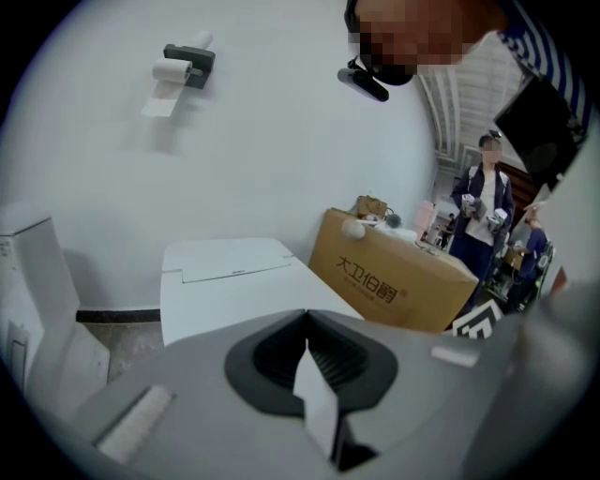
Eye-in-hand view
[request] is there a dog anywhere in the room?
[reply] no, there's no dog in view.
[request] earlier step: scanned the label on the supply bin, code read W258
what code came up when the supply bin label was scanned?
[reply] the code was W258.
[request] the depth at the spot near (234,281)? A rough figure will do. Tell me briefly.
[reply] 0.31 m or so.
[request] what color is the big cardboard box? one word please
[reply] brown
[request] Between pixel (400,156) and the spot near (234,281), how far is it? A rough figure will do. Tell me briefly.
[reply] 1.80 m or so.
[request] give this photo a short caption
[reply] wrist view of a room with a paper roll on the wall
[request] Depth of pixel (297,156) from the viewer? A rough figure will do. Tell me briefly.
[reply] 0.62 m.
